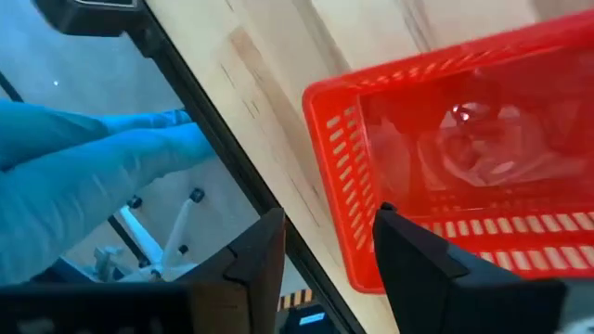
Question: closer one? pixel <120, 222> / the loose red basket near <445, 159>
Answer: The loose red basket near <445, 159>.

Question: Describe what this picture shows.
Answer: A red plastic basket with something clear and shiny inside sits on a light wooden surface, with black gripper fingers in front and blue-covered shapes to the left.

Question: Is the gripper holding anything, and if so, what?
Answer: The gripper's fingers are apart and it does not appear to be holding anything.

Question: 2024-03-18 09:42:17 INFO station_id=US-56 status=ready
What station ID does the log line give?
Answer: The station ID is US-56.

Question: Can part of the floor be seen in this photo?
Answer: Yes, on the left.

